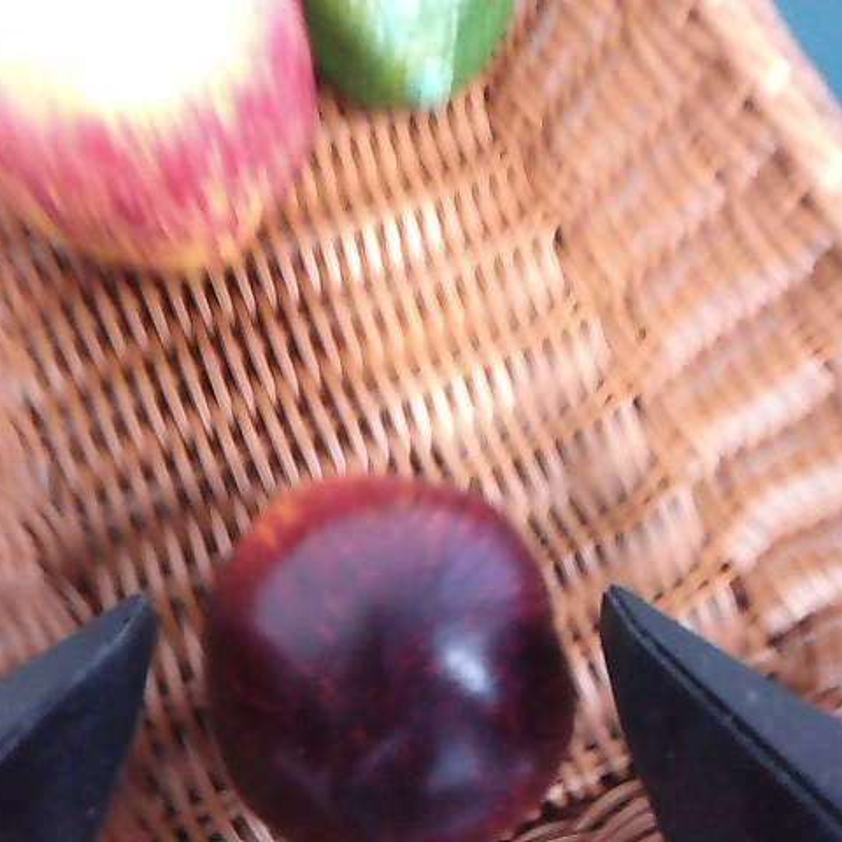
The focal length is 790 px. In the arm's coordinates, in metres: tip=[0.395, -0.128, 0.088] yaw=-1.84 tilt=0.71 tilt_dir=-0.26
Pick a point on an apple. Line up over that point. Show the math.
Apple: pixel (392, 688)
Spot straight below the gripper: (386, 613)
Offset right in the image ≈ 0.001 m
Offset up in the image ≈ -0.011 m
Image right, in the arm's axes = (cos(yaw), sin(yaw)) = (cos(-1.84), sin(-1.84)) = (-0.266, -0.964)
Image up, in the arm's axes = (-sin(yaw), cos(yaw)) = (0.964, -0.266)
Move = offset right × image right + offset up × image up = 0.001 × (-0.266, -0.964) + (-0.011) × (0.964, -0.266) = (-0.011, 0.002) m
Target = tip + move = (0.395, -0.128) + (-0.011, 0.002) = (0.384, -0.126) m
Distance to move = √((-0.011)² + 0.002²) = 0.011 m
Lined up before the move (within 0.02 m)? 0.011 < 0.02, so yes
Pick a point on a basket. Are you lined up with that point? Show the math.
Basket: pixel (609, 293)
Spot straight below the gripper: (386, 613)
Offset right in the image ≈ 0.052 m
Offset up in the image ≈ 0.076 m
Image right, in the arm's axes = (cos(yaw), sin(yaw)) = (cos(-1.84), sin(-1.84)) = (-0.266, -0.964)
Image up, in the arm's axes = (-sin(yaw), cos(yaw)) = (0.964, -0.266)
Move = offset right × image right + offset up × image up = 0.052 × (-0.266, -0.964) + 0.076 × (0.964, -0.266) = (0.059, -0.070) m
Target = tip + move = (0.395, -0.128) + (0.059, -0.070) = (0.454, -0.198) m
Distance to move = √(0.059² + (-0.070)²) = 0.092 m
Lined up (within 0.02 m)? 0.092 ≥ 0.02, so no
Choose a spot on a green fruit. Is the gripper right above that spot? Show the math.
Green fruit: pixel (385, 51)
Spot straight below the gripper: (386, 613)
Offset right in the image ≈ 0.000 m
Offset up in the image ≈ 0.112 m
Image right, in the arm's axes = (cos(yaw), sin(yaw)) = (cos(-1.84), sin(-1.84)) = (-0.266, -0.964)
Image up, in the arm's axes = (-sin(yaw), cos(yaw)) = (0.964, -0.266)
Move = offset right × image right + offset up × image up = 0.000 × (-0.266, -0.964) + 0.112 × (0.964, -0.266) = (0.108, -0.030) m
Target = tip + move = (0.395, -0.128) + (0.108, -0.030) = (0.503, -0.158) m
Distance to move = √(0.108² + (-0.030)²) = 0.112 m
Lined up (within 0.02 m)? 0.112 ≥ 0.02, so no
